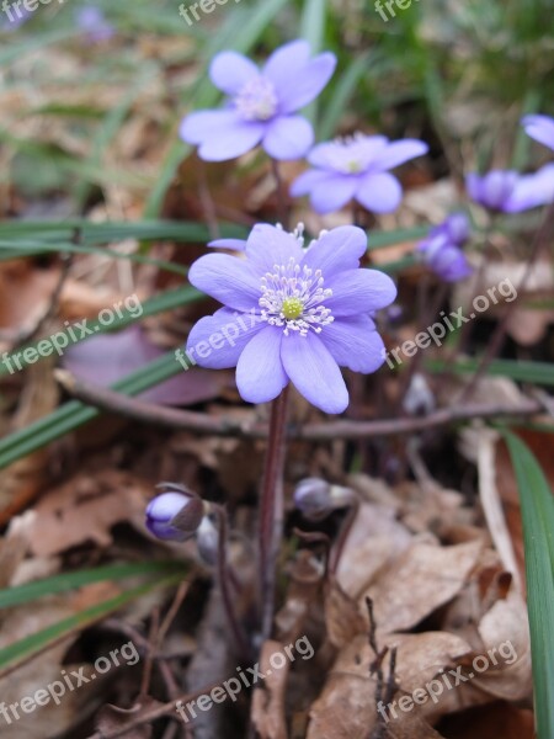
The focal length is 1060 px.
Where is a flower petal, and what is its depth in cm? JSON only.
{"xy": [314, 371], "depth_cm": 13.4}
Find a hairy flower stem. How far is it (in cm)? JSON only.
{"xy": [271, 512], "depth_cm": 15.0}
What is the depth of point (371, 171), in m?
0.17
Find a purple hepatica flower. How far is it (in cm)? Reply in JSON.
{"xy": [291, 313], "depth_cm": 14.0}
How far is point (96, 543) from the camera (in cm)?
18.3
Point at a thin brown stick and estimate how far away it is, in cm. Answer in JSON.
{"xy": [292, 432], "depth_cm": 17.9}
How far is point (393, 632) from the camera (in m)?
0.16
